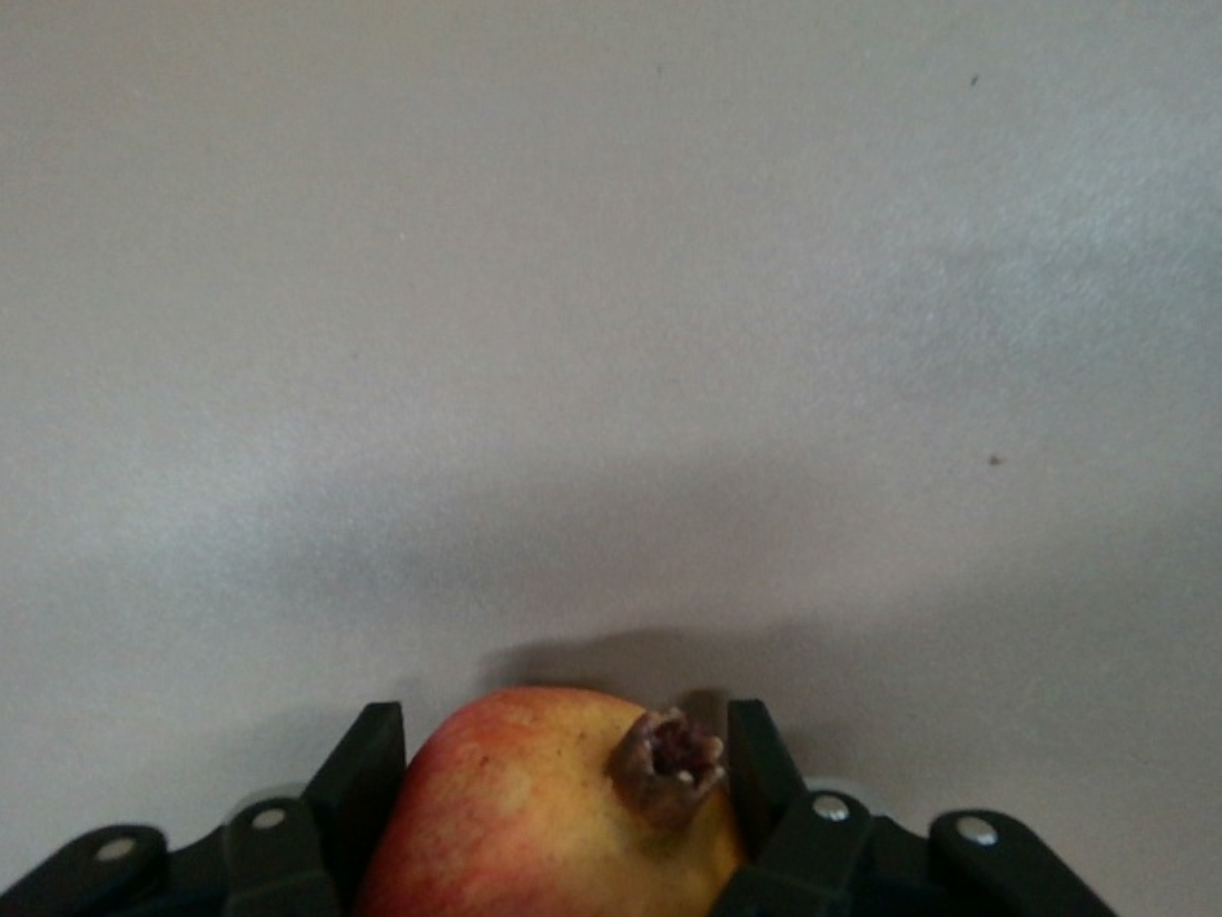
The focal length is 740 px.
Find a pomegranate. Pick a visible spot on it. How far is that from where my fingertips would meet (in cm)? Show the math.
Where the fingertips would meet: at (567, 730), depth ≈ 16.4 cm
Pomegranate: at (554, 801), depth ≈ 11.4 cm
Forward = object depth − fingertip depth = 11.4 − 16.4 = -5.0 cm
Right of the fingertips ≈ 0.1 cm
Down from the fingertips ≈ -0.7 cm
Total distance = √(forward² + right² + down²) = √((-5.0)² + 0.1² + (-0.7)²) = 5.0 cm
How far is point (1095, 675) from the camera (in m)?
0.149
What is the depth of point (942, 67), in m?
0.149
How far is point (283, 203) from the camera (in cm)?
17.6
